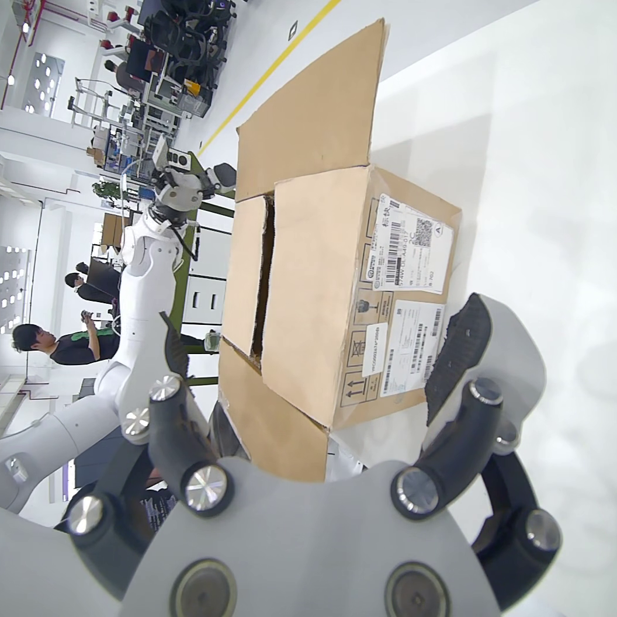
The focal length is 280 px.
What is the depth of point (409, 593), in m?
0.042
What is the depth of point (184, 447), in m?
0.064
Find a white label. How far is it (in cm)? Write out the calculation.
Location: (416, 322)
Endpoints: (405, 391), (419, 302)
Apparent size = √((419 − 405)² + (391 − 302)²) = 90 px
Actual size ≈ 10.0 cm
Distance from the camera = focal length × actual size / apparent size = 280 × 10.0 / 90 = 31.1 cm
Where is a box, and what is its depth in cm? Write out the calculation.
Location: (341, 260)
Endpoints: (325, 453), (361, 31)
Apparent size = √((361 − 325)² + (453 − 31)²) = 424 px
Actual size ≈ 37.0 cm
Distance from the camera = focal length × actual size / apparent size = 280 × 37.0 / 424 = 24.4 cm
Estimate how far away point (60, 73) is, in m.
4.429
